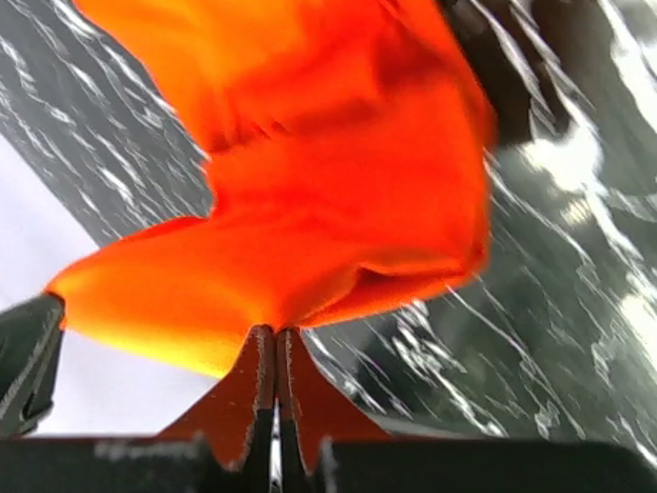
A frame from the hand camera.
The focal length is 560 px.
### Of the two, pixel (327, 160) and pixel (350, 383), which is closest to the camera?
Pixel (327, 160) is in front.

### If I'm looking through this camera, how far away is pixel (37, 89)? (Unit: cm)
51.2 centimetres, roughly.

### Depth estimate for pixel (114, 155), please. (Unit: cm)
Somewhere near 49.5 centimetres.

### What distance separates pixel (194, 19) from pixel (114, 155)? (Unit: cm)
24.8 centimetres or so.

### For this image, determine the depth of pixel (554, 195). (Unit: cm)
Roughly 22.7 centimetres from the viewpoint.

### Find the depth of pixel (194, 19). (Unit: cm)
Estimated at 28.3 centimetres.

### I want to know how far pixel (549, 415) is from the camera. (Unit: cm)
Estimated at 32.9 centimetres.

